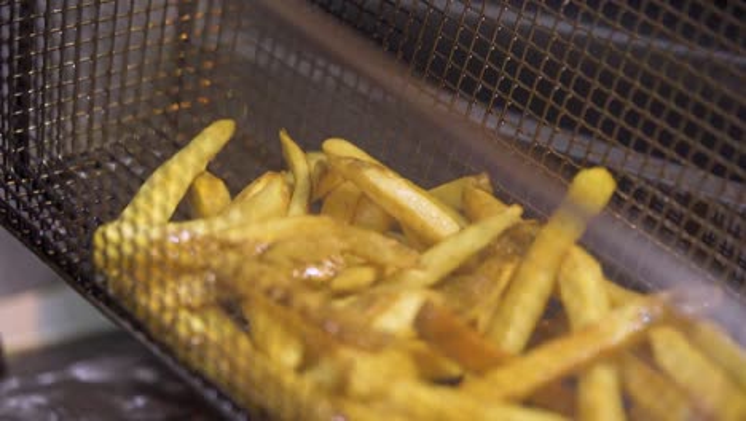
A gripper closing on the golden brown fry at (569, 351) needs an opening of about 11 millimeters.
